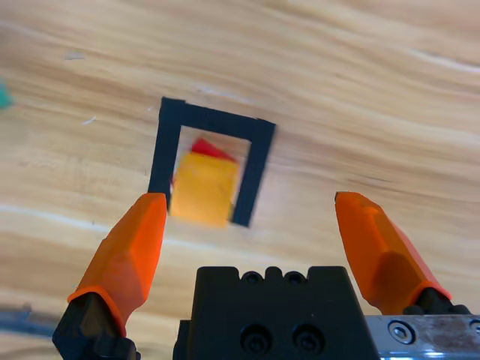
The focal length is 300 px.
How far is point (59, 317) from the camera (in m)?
0.308
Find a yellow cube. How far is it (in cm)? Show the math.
Location: (205, 179)
Endpoints: (197, 221), (210, 156)
Size in pixels = √((210 - 197)² + (221 - 156)²) = 66 px
Actual size ≈ 4.6 cm
Distance = focal length × actual size / size in pixels = 300 × 4.6 / 66 = 20.9 cm
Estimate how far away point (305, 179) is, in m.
0.277
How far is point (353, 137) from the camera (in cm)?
26.7
